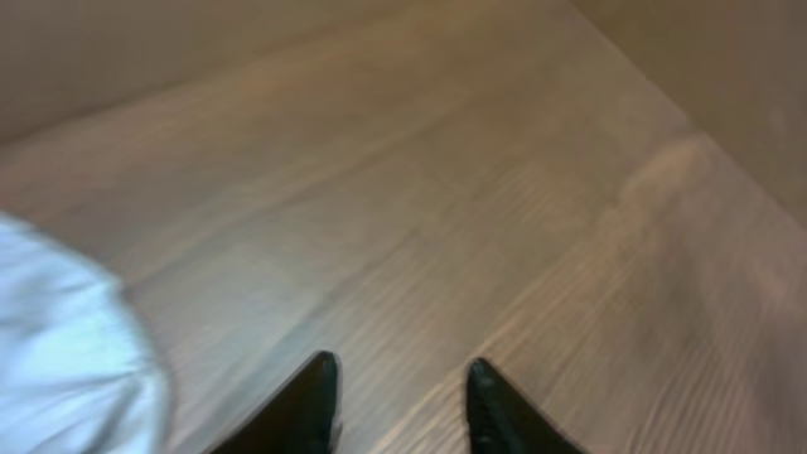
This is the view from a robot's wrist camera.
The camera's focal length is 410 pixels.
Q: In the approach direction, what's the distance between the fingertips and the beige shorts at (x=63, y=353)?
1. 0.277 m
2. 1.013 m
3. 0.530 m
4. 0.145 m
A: 4. 0.145 m
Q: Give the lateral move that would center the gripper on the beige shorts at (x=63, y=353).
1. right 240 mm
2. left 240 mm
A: 2. left 240 mm
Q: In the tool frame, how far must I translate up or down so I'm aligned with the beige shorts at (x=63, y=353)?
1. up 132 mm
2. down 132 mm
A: 2. down 132 mm
